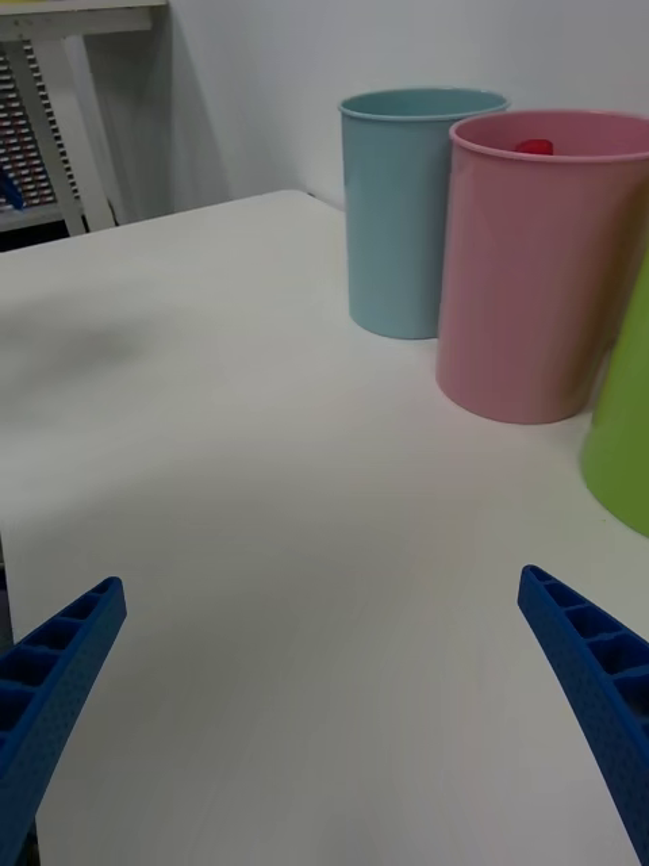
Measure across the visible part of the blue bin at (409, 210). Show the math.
Actual span ≈ 27.0 cm
Edges: (423, 88), (423, 338)
Span in the image = 338 - 88 = 250 px
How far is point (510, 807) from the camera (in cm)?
25.6
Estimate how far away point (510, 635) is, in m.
0.323
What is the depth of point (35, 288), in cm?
74.3
